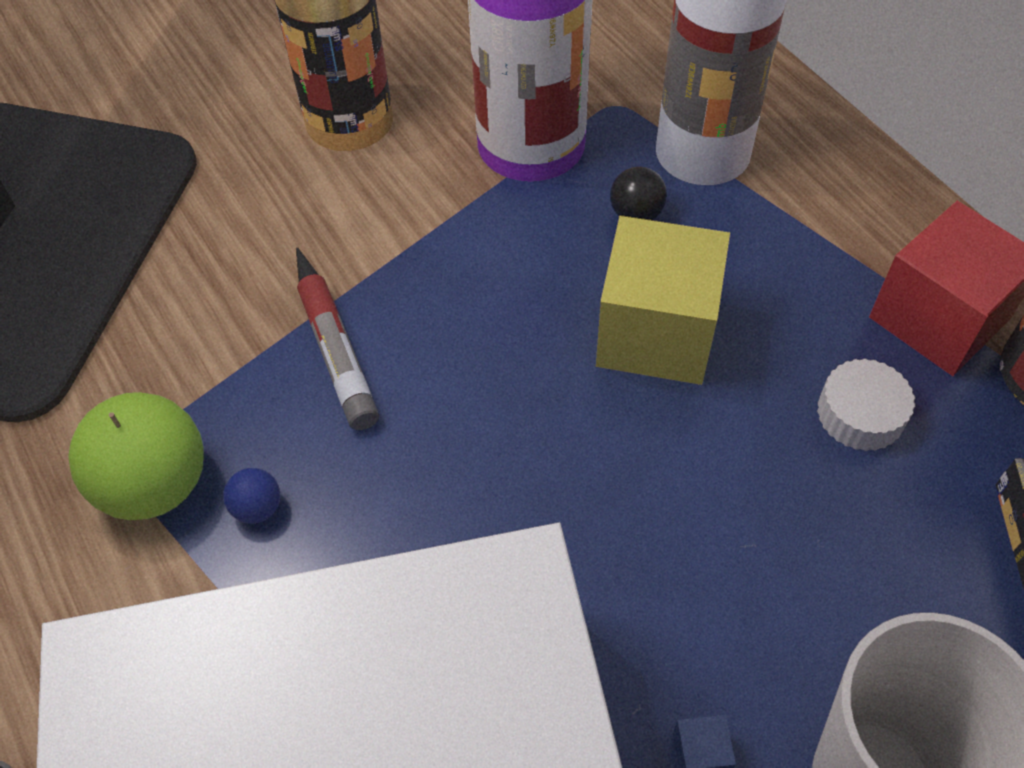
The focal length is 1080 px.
> Which one's nearer, the spot at pixel (723, 181) or the cap located at (865, 404)?
the cap located at (865, 404)
> How far apart, point to point, are the cube located at (952, 287) and the cap located at (865, 404)?
approximately 0.074 m
> Distance from the ball located at (251, 495) to the spot at pixel (77, 182)?
approximately 0.269 m
> Estimate the distance between the camera and the ball located at (251, 495).
approximately 0.528 m
> How far apart, point to point, are the spot at pixel (37, 169) and the spot at pixel (288, 567)?
approximately 0.325 m
> Along the viewing direction, how far away is the cube located at (952, 287)?
approximately 0.551 m
